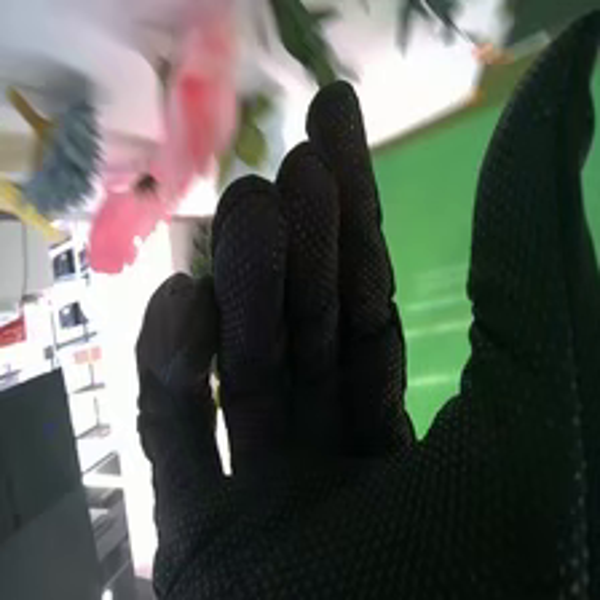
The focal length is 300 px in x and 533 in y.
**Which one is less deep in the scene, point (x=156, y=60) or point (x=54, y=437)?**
Point (x=156, y=60).

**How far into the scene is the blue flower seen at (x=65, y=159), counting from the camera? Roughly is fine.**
Around 121 mm.

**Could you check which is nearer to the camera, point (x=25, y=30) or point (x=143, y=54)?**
Point (x=25, y=30).

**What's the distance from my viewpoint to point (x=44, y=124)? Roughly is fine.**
Around 119 mm.

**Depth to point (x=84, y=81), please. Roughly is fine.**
Around 117 mm.

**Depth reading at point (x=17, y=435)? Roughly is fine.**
Around 591 mm.

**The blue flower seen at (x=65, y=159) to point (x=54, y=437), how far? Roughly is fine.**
Around 703 mm.

